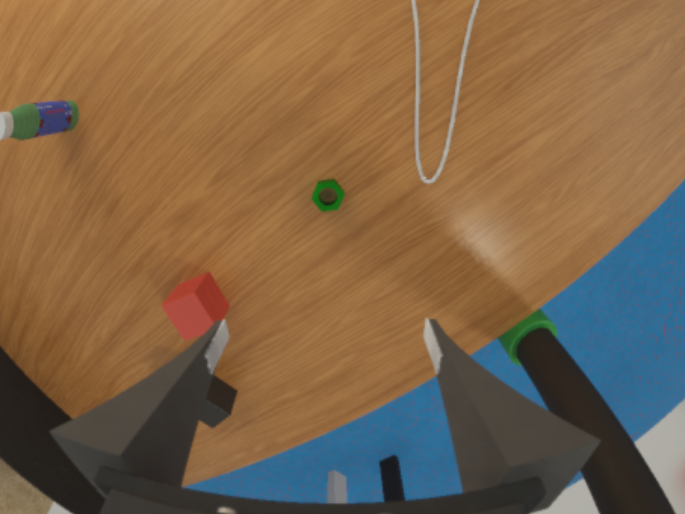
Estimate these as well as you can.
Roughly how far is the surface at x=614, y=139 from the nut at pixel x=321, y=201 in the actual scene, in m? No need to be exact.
around 0.42 m
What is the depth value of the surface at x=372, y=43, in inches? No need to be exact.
around 12 in
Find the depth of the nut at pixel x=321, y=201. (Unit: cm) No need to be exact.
around 37 cm
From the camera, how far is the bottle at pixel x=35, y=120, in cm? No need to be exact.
around 24 cm
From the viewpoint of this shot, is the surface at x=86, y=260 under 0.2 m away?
no
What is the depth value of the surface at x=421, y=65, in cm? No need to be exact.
around 32 cm
